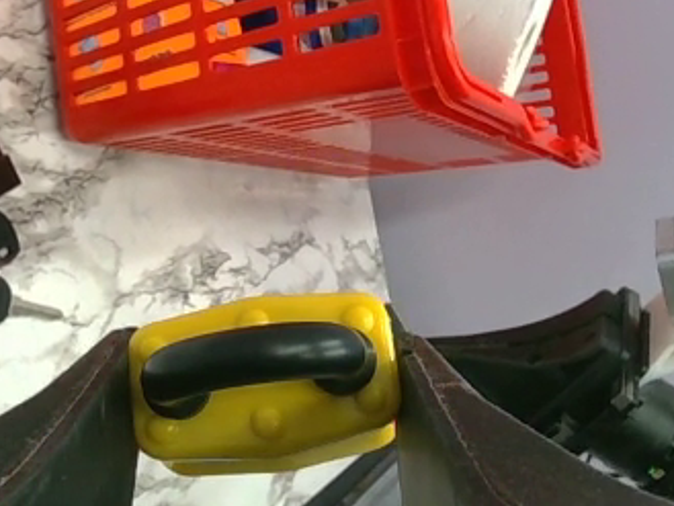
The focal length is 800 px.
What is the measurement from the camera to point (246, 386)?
129 millimetres

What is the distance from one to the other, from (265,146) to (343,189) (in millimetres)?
307

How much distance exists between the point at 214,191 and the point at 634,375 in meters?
0.323

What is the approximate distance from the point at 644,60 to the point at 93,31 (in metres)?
0.551

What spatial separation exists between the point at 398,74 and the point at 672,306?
0.578ft

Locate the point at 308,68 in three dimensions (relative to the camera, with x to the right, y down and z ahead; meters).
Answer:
(-0.013, -0.082, 0.357)

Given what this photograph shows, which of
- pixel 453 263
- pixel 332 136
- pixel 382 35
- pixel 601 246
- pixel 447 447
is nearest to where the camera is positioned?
pixel 447 447

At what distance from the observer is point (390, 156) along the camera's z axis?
609mm

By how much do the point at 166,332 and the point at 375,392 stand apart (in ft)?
0.116

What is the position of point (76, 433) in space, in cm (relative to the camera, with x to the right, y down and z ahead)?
(-3.2, 2.2, 9.7)

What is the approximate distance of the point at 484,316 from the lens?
0.865 meters

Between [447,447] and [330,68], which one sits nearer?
[447,447]

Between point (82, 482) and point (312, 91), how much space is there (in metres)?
0.281

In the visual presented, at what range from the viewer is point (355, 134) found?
0.471 metres

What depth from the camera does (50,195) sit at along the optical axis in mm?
440

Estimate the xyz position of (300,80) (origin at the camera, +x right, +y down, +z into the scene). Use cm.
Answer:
(-1.7, -7.7, 36.1)

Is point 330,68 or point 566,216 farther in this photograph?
point 566,216

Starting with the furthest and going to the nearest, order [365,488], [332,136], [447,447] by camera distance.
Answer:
[365,488]
[332,136]
[447,447]

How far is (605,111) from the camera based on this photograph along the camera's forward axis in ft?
2.599

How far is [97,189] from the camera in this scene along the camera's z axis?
47.6 cm

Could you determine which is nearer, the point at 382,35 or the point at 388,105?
the point at 382,35

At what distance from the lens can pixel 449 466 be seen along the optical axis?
0.089 m

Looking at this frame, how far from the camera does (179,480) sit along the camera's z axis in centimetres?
50.5
